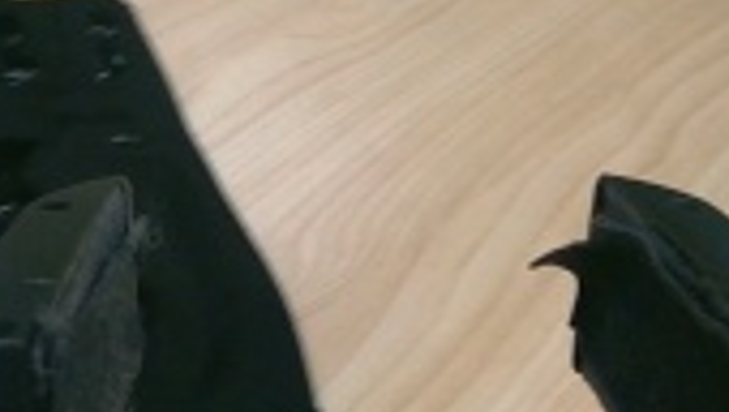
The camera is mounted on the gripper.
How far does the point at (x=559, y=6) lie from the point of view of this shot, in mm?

Around 421 mm.

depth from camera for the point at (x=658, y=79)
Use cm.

Roughly 41.4 cm from the viewpoint.

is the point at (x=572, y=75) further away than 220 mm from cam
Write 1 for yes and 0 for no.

1

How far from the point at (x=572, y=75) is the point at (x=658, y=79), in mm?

It comes to 41 mm.

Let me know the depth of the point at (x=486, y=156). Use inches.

That's 14.4 in.

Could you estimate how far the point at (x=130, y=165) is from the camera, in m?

Looks like 0.308 m.

